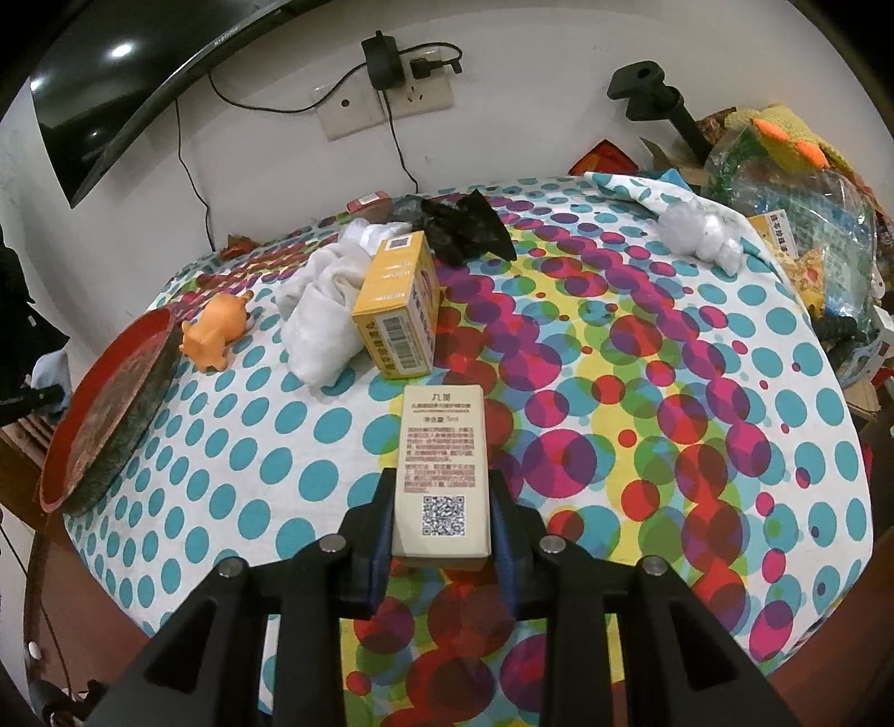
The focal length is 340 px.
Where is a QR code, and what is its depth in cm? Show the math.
Location: (442, 513)
Edges: (422, 515), (465, 515)
Apparent size = 465 - 422 = 43 px
Actual size ≈ 1.3 cm
Depth = focal length × actual size / apparent size = 340 × 1.3 / 43 = 10.3 cm
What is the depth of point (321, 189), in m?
0.42
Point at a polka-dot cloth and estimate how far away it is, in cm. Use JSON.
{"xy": [665, 405], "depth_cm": 14.6}
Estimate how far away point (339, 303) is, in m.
0.19
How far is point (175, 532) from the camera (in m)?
0.16
